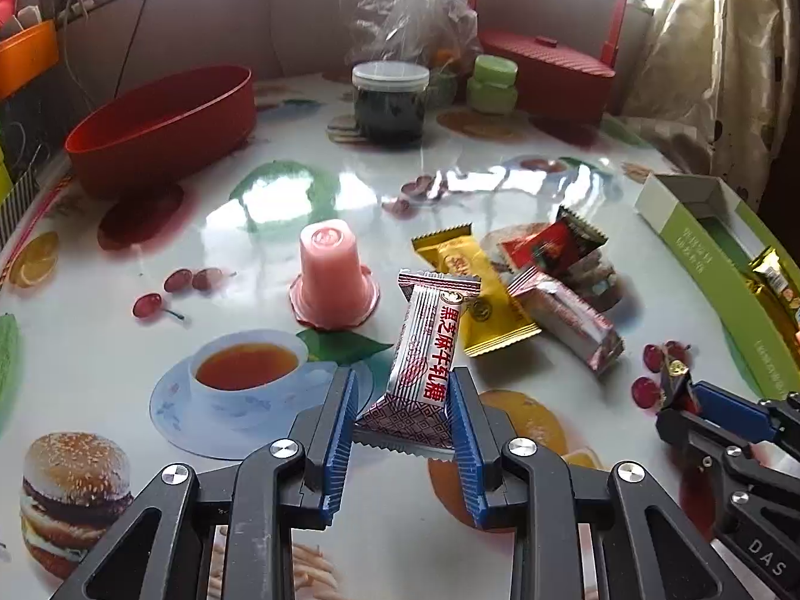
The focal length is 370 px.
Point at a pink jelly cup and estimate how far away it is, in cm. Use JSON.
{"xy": [333, 267], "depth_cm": 16.2}
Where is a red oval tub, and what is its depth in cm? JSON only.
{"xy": [162, 127], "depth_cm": 22.4}
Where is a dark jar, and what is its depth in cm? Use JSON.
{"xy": [390, 103], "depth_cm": 29.3}
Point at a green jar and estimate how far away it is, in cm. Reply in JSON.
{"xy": [492, 83], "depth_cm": 34.1}
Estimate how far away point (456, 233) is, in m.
0.210
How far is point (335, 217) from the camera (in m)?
0.236
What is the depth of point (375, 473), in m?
0.134
